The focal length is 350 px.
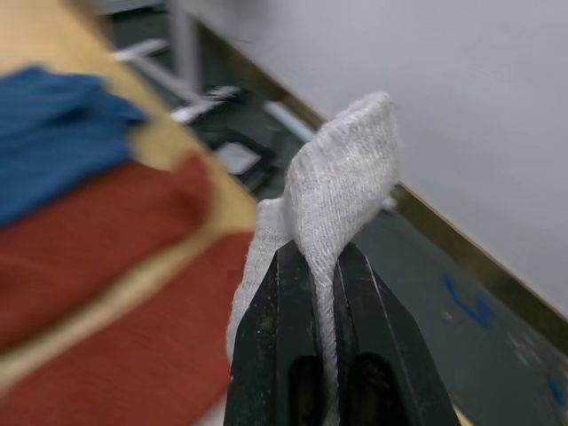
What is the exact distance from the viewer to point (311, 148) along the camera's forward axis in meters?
0.084

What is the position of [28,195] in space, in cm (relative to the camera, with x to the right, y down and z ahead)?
(-17.4, -1.1, 23.2)

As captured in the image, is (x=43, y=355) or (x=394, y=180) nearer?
(x=394, y=180)

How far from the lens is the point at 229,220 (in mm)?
248

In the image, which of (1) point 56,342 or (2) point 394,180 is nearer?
(2) point 394,180

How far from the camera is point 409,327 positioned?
0.064m

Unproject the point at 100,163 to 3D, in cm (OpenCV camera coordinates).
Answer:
(-14.0, -3.7, 26.1)

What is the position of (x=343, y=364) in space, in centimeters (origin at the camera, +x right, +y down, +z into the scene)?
(1.1, 2.8, 6.3)

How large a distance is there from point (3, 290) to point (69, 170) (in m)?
0.095

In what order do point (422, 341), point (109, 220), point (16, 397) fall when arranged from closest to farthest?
point (422, 341) < point (16, 397) < point (109, 220)

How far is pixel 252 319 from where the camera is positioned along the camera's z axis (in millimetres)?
66

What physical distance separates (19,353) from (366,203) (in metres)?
0.203

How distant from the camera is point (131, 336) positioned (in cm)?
18.7

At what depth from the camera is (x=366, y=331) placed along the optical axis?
0.061 meters

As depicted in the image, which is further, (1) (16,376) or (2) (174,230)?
(2) (174,230)

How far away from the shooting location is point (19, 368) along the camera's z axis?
0.176m

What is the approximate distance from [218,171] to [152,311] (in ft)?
0.395

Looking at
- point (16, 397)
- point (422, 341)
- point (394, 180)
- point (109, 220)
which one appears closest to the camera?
point (422, 341)

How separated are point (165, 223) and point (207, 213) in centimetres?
3.0

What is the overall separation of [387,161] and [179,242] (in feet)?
0.604

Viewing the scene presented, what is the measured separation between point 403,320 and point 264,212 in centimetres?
5.2

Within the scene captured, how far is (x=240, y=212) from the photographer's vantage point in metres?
0.251

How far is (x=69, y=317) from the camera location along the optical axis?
197 millimetres
